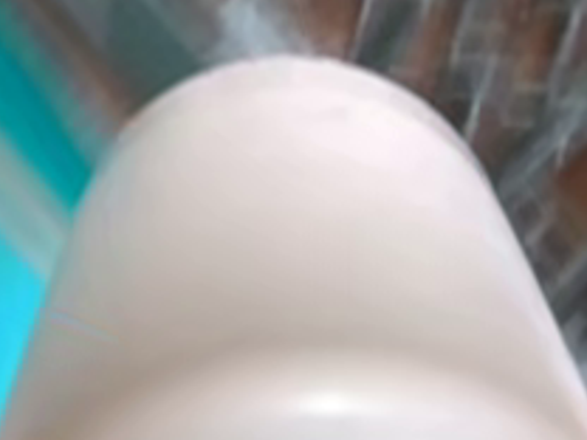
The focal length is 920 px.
| the spot at pixel (309, 173) distance from lens (cm) | 9.4 |
| Euclidean the spot at pixel (297, 238)–the spot at pixel (492, 317) (cm) | 1.8 |
| more distant: the spot at pixel (46, 91) or the spot at pixel (266, 94) | spot at pixel (46, 91) |
| the spot at pixel (221, 173) z-depth (cm) | 9.6 |
| farther object (the spot at pixel (297, 238) | the spot at pixel (546, 119)) | spot at pixel (546, 119) |
| the spot at pixel (492, 317) depth (from camera) (cm) | 7.8 |
